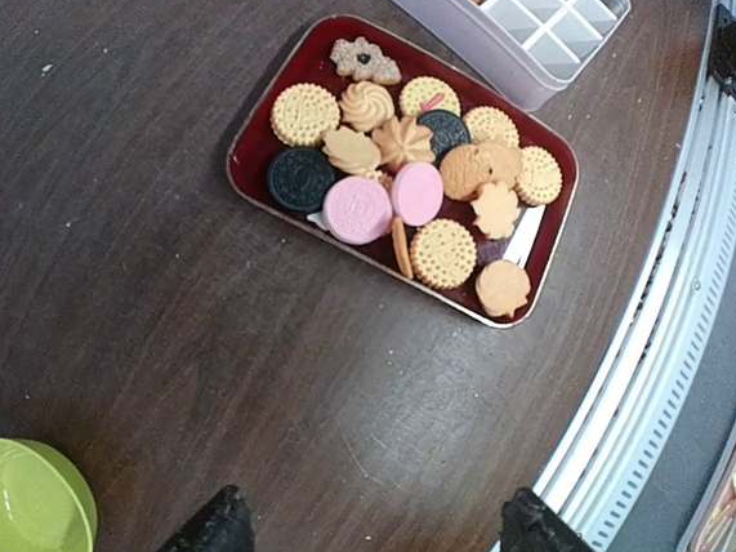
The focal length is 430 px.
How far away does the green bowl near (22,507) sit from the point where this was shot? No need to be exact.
about 219mm
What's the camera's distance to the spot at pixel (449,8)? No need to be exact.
about 290mm
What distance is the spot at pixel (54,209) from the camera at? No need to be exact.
about 259mm
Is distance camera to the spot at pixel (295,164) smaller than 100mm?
no
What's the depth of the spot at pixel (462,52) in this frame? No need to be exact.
about 323mm
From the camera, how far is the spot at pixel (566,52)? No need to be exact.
about 290mm
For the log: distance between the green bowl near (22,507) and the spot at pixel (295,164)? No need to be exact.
about 326mm
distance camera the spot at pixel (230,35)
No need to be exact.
about 294mm
